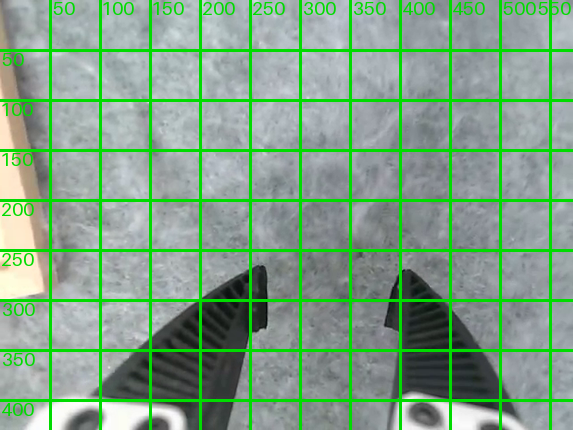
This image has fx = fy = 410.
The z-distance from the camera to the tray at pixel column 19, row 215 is 13.4 cm.
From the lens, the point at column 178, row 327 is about 9.5 cm away.
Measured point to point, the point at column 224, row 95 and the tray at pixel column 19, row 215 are 7.9 cm apart.
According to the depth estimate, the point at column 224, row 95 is 14.5 cm from the camera.
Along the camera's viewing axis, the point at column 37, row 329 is 14.4 cm out.
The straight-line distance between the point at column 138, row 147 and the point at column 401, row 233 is 10.0 cm.
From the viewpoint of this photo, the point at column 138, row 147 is 14.4 cm away.
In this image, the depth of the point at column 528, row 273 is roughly 15.4 cm.
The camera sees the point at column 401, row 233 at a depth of 15.0 cm.
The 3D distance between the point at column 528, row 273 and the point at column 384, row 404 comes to 7.3 cm.
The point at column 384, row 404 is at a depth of 15.1 cm.
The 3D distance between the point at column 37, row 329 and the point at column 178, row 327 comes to 8.1 cm.
